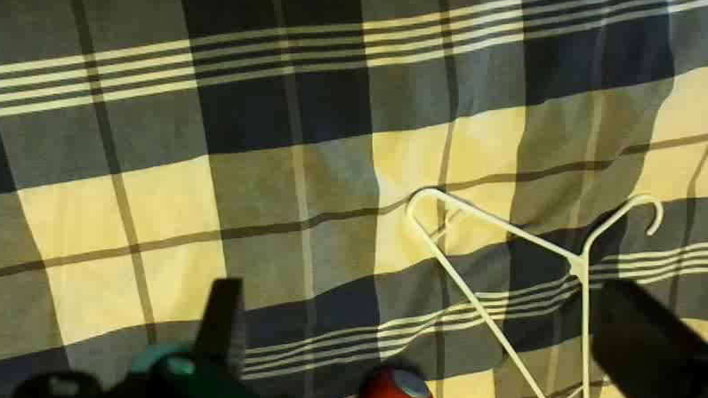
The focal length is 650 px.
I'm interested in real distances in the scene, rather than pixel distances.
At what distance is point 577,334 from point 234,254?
43.0 centimetres

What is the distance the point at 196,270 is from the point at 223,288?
0.465 meters

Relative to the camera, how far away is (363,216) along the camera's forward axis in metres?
0.629

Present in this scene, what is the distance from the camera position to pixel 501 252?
70.7 centimetres

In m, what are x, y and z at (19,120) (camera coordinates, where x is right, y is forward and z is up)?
(-0.263, 0.493, 0.062)

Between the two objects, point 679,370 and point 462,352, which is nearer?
point 679,370

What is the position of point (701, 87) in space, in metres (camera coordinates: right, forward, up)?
(0.346, 0.700, 0.111)

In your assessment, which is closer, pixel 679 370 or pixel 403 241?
pixel 679 370

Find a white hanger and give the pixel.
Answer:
[577,266]

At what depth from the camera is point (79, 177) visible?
0.524m

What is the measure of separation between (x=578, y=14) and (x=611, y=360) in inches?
20.94

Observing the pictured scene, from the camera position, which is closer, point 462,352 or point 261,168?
point 261,168

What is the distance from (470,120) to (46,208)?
0.388 meters

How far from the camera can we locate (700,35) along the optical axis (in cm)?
67.5

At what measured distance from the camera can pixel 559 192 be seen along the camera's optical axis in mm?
697

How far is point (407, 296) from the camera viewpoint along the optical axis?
68.4cm

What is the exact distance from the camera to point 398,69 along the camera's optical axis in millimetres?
586

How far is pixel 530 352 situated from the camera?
2.532 feet
